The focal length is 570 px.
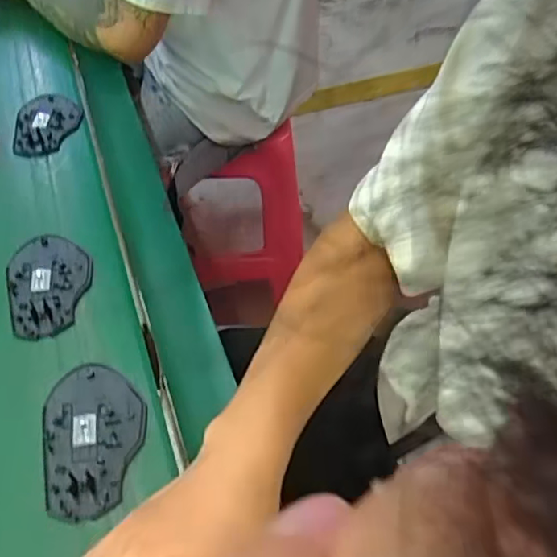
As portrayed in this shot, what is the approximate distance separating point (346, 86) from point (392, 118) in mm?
201

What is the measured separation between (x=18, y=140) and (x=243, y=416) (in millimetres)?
434

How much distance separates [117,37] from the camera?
2.309 ft

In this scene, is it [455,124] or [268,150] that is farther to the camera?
[268,150]

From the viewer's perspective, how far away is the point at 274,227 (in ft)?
4.004

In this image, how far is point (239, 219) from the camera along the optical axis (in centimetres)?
163.8

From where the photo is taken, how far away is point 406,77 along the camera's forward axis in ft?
6.910

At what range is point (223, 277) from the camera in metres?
1.286

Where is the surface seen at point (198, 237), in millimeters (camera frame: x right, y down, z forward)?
(-227, -117, 1589)

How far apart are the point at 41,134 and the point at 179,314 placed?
31.0cm

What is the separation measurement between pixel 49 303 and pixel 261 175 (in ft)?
2.247

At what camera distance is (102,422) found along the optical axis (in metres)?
0.418

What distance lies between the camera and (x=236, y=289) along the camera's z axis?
1303 millimetres

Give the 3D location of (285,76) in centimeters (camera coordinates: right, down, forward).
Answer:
(1.1, -33.6, 92.7)

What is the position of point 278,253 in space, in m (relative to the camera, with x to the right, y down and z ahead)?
(-0.001, -0.055, 1.269)

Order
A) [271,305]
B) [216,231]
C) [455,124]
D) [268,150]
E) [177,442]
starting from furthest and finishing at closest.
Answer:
1. [216,231]
2. [271,305]
3. [268,150]
4. [177,442]
5. [455,124]

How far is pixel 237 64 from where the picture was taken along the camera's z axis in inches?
39.20

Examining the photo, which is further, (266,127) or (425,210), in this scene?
(266,127)

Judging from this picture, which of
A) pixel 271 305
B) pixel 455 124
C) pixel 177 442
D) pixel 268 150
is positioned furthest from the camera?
pixel 271 305

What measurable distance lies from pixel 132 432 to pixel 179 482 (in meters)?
0.082

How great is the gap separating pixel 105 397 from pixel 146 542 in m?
0.139

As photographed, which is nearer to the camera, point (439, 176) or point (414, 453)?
point (439, 176)

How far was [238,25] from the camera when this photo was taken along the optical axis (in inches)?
35.52
